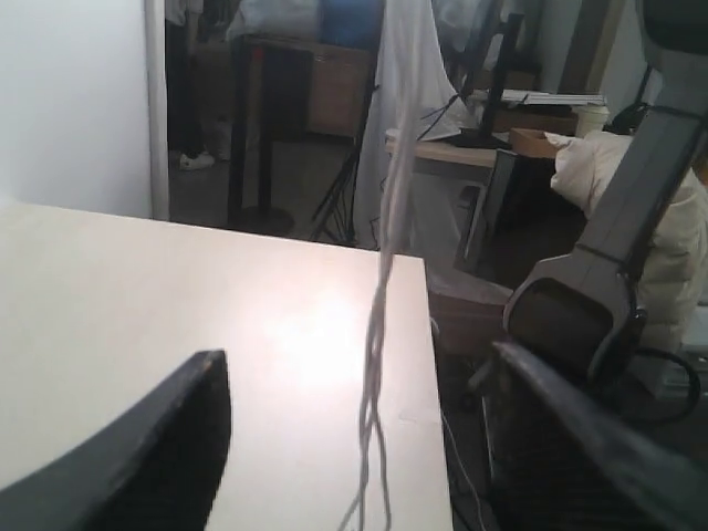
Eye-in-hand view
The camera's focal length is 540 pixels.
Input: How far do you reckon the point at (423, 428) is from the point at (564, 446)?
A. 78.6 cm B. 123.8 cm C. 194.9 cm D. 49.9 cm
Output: D. 49.9 cm
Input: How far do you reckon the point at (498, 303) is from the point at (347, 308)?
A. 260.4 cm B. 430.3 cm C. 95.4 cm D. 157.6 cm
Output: D. 157.6 cm
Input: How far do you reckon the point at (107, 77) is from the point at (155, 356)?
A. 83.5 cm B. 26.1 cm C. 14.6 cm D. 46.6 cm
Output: A. 83.5 cm
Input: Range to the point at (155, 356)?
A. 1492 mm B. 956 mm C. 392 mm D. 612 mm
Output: D. 612 mm
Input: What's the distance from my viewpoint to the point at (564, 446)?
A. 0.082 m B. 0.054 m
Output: A. 0.082 m
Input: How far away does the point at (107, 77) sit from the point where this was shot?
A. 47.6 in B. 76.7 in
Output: A. 47.6 in
